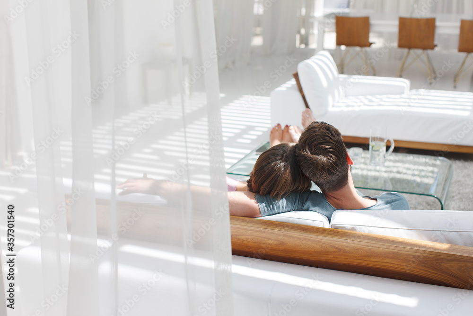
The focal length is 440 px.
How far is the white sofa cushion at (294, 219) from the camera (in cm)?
148.2
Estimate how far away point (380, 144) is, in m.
2.795
